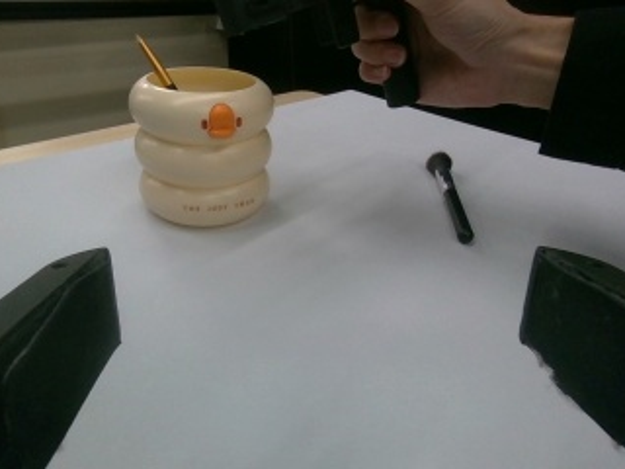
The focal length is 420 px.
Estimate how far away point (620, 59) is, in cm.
23.9
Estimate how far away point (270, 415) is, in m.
0.19
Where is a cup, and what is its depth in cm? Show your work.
Pixel: (200, 147)
Edges: (135, 147), (270, 147)
Size in pixels = 270 - 135 = 135 px
True size ~ 9.6 cm
Distance = focal length * true size / size in pixels = 420 * 9.6 / 135 = 29.9 cm
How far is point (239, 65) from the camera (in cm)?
149.2
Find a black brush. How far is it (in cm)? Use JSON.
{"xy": [448, 196], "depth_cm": 36.8}
